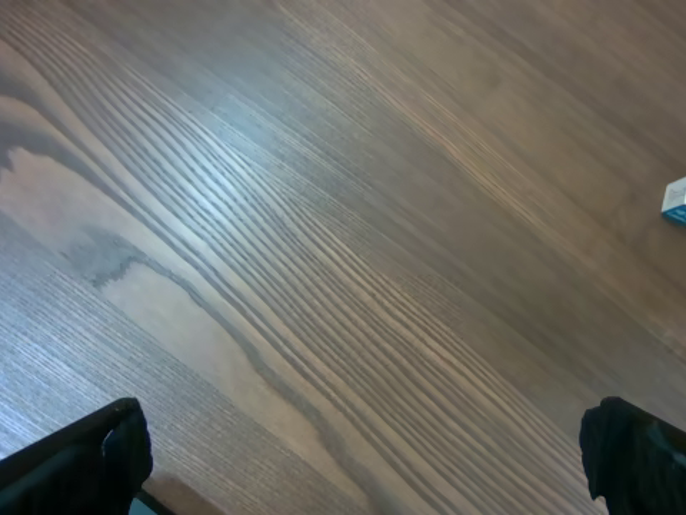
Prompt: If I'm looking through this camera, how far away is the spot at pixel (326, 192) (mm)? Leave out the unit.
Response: 394

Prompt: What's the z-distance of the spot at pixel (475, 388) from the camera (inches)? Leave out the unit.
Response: 14.8

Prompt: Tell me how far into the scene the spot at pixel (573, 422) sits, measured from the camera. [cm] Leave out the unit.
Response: 37.9

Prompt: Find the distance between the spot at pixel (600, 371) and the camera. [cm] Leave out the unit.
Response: 38.9

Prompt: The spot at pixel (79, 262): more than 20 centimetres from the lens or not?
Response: Yes.

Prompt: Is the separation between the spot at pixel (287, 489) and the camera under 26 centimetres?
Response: No.

